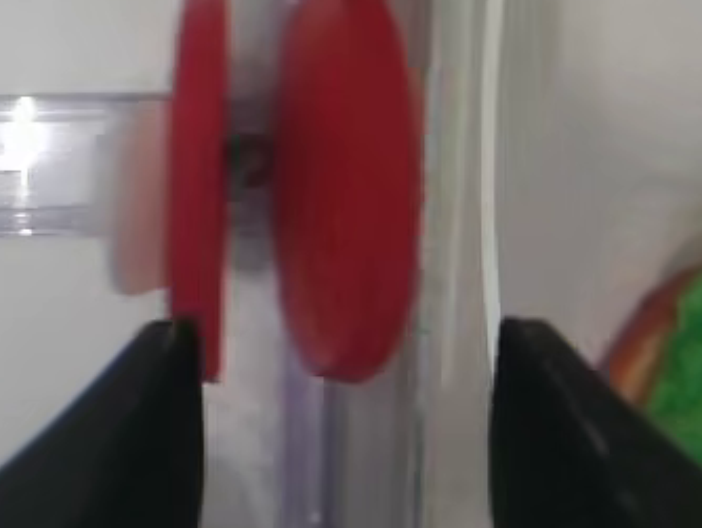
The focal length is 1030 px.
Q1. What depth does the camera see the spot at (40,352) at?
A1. About 26.4 cm.

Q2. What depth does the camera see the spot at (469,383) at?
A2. About 27.7 cm.

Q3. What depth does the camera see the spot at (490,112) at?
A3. About 25.8 cm.

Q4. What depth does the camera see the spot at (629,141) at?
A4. About 26.4 cm.

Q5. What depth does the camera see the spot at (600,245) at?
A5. About 27.1 cm.

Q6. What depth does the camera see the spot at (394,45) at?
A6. About 18.4 cm.

